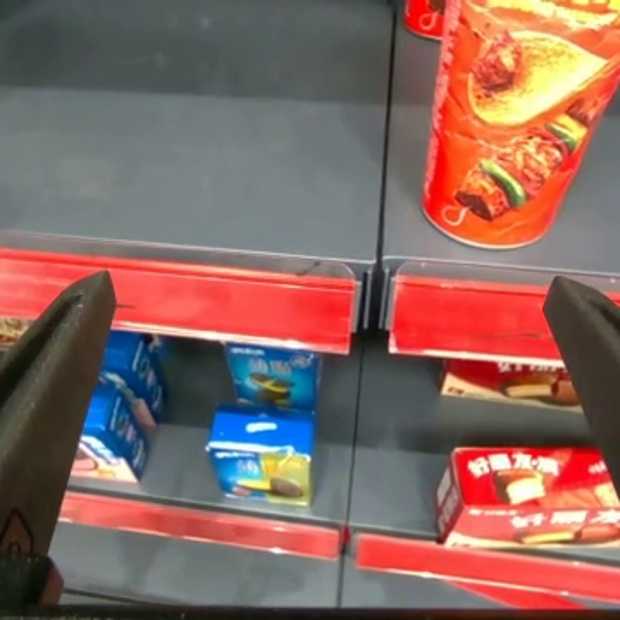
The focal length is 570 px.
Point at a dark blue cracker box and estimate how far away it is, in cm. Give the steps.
Location: (264, 438)
Edge pixels: (207, 451), (310, 458)
Apparent size = sqrt((310 - 207)**2 + (458 - 451)**2) = 103 px
Actual size ~ 9.2 cm
Distance = focal length * actual size / apparent size = 570 * 9.2 / 103 = 50.9 cm
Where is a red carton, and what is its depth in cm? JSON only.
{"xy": [524, 496], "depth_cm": 48.6}
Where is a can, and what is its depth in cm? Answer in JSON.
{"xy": [534, 52], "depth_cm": 19.7}
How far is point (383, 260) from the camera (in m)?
0.27
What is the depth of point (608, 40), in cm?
19.1
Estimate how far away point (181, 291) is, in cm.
28.4
